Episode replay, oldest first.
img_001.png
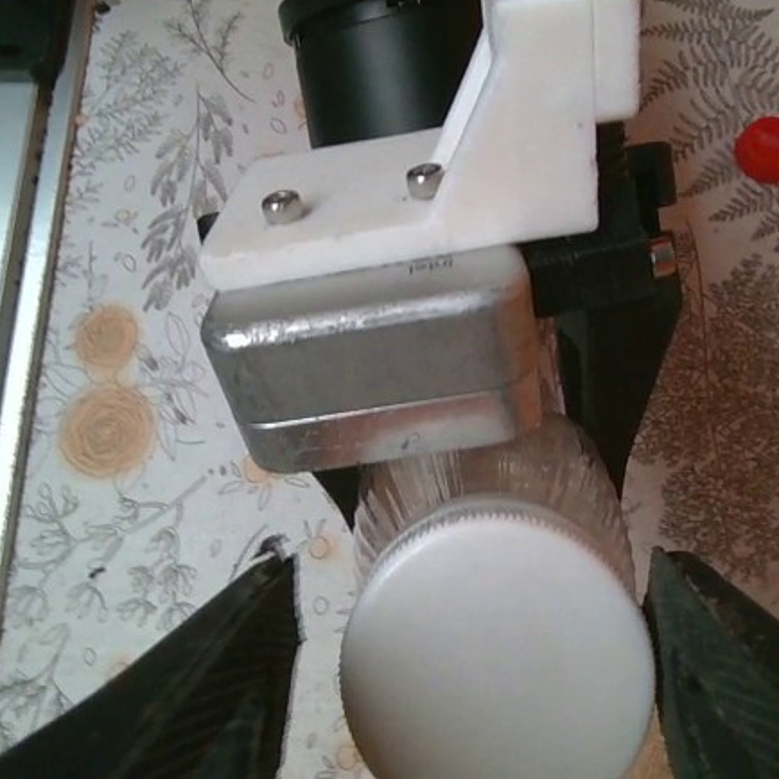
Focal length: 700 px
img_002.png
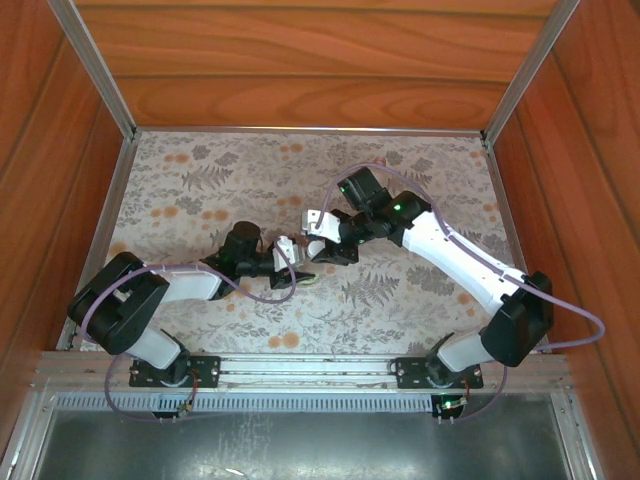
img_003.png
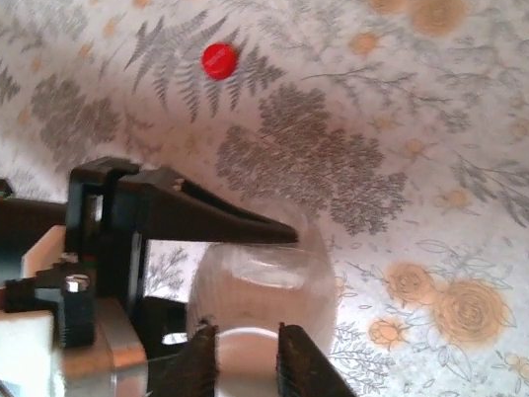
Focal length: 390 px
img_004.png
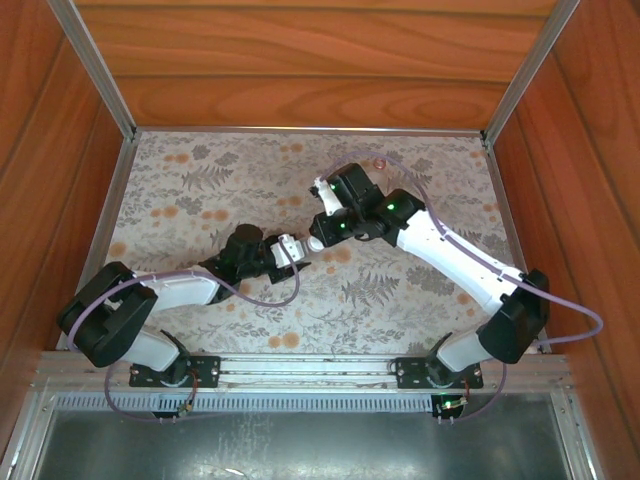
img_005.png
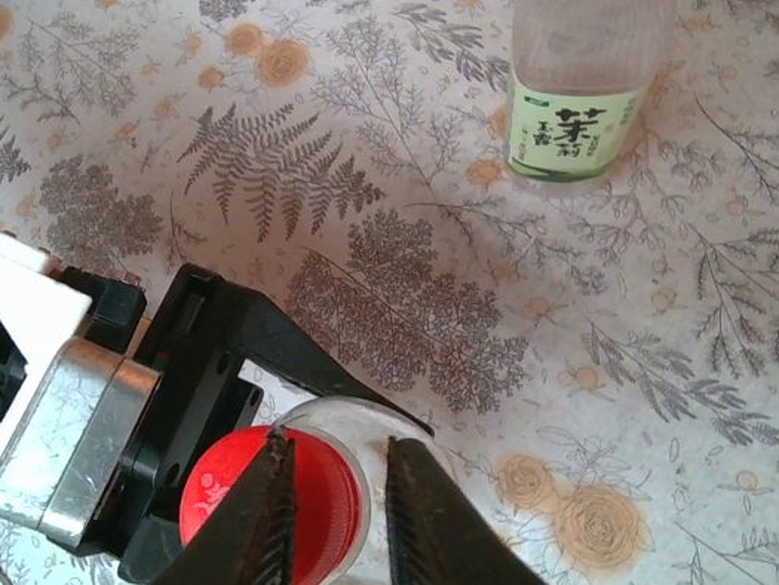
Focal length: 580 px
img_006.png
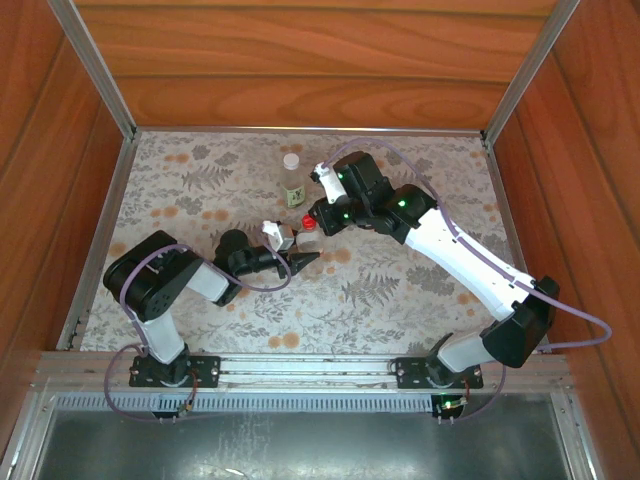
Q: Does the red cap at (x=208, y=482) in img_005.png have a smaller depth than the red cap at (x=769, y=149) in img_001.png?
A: yes
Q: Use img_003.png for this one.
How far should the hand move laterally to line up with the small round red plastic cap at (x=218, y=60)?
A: 2.2 cm to the left
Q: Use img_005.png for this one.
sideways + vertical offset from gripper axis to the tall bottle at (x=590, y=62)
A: 10.0 cm to the right, 4.4 cm up
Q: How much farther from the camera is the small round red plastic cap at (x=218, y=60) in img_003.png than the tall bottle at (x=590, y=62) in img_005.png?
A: 9.8 cm
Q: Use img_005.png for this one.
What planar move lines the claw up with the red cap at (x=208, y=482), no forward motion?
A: 2.5 cm to the left, 1.0 cm down
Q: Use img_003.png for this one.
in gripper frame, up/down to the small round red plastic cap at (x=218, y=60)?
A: 4.4 cm up
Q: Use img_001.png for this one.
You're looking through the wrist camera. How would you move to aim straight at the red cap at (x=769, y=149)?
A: 14.0 cm to the right, 1.1 cm up
